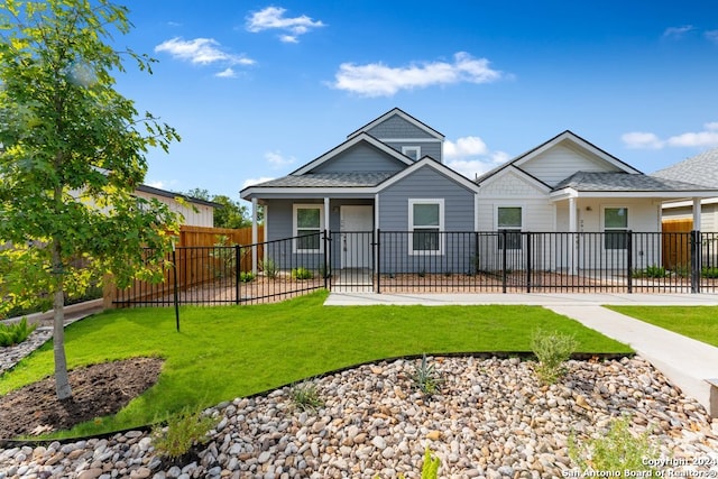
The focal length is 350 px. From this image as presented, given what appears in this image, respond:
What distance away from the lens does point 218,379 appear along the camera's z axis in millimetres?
4156

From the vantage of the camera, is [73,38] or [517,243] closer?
[73,38]

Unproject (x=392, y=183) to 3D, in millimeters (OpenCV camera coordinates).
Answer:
(1120, -1898, 11930)

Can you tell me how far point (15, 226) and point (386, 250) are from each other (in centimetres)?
986

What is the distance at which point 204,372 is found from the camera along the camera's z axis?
14.2 ft

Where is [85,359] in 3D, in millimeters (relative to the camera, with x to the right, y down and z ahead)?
(-3805, 1672, 4910)

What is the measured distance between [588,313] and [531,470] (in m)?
5.00

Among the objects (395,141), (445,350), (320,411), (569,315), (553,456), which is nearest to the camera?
(553,456)

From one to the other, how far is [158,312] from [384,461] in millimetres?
5991

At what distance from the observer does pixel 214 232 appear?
1215 centimetres

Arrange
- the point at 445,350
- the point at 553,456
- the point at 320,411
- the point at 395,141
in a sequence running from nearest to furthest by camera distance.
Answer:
the point at 553,456 → the point at 320,411 → the point at 445,350 → the point at 395,141

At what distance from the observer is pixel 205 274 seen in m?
11.4

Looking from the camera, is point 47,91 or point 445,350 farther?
point 445,350

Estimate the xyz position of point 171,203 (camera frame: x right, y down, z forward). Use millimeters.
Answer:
(-8374, -1600, 15711)

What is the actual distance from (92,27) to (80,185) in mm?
1714

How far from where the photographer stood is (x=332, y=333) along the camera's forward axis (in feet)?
18.4

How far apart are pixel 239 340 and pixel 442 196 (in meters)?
8.46

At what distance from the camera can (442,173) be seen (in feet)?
38.8

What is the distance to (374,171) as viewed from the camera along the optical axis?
14.7m

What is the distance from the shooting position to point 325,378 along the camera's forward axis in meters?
4.23

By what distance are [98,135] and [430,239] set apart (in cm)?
980

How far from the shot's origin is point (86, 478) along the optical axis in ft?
9.39
